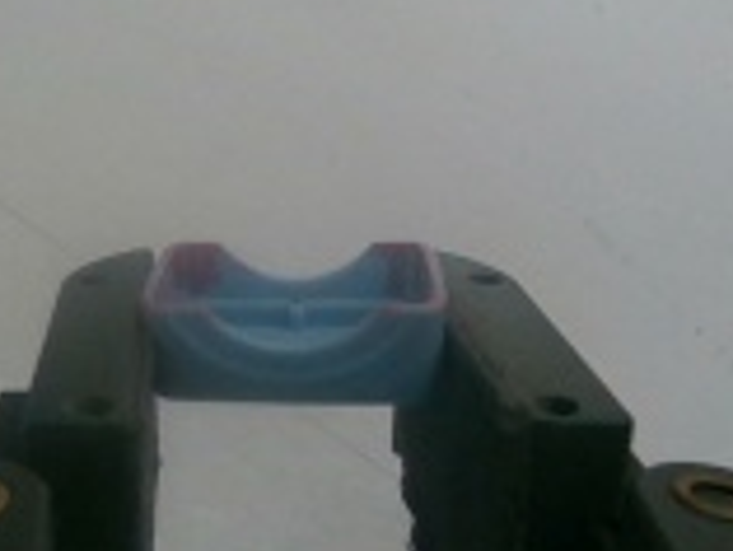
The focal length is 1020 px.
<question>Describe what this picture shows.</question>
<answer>Two dark gripper fingers hold a blue, hollow plastic-looking piece with pinkish edges and curved cutouts above a plain pale surface.</answer>
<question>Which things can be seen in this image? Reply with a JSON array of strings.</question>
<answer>["blue hollow piece with curved cutouts", "left gripper finger", "right gripper finger", "pale surface"]</answer>
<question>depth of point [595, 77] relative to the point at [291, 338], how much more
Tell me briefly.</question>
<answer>Close to 7.5 in.</answer>
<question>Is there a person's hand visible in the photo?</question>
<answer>No, there isn't one.</answer>
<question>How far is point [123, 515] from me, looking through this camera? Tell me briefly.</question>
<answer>Somewhere near 2.4 in.</answer>
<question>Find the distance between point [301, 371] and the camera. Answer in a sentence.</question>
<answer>The camera is 3.1 in from point [301, 371].</answer>
